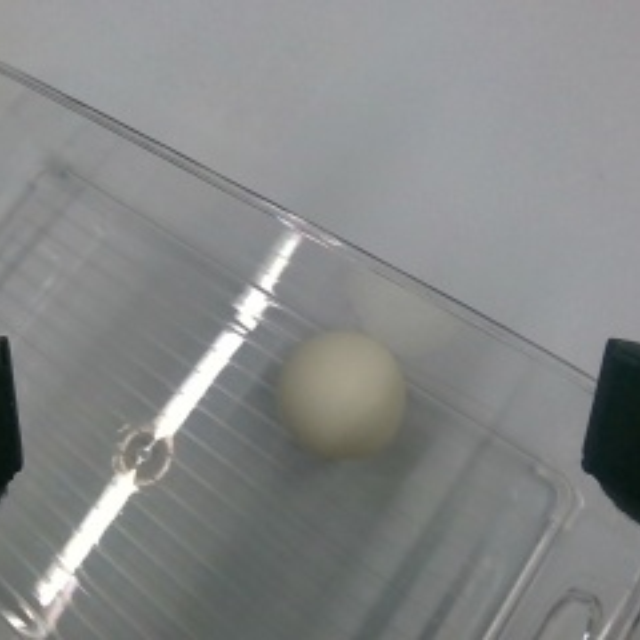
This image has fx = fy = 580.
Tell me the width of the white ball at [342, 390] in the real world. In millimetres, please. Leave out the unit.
38

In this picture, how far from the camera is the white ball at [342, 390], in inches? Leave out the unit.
6.8

